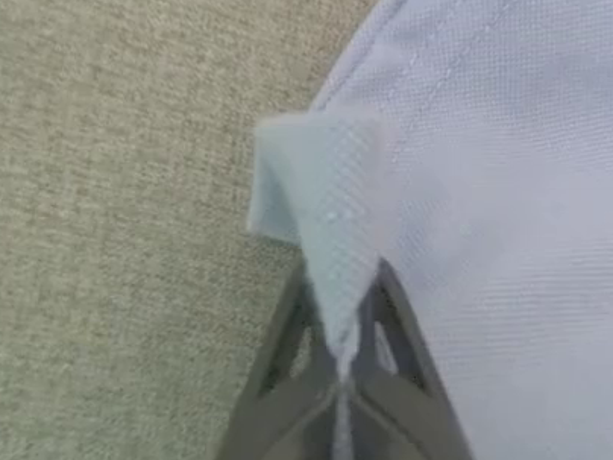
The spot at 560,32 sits 0.16 meters from the camera.
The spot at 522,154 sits 0.16 meters from the camera.
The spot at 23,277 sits 0.13 meters from the camera.
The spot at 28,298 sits 0.13 meters from the camera.
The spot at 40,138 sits 0.13 meters from the camera.
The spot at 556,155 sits 0.16 meters from the camera.
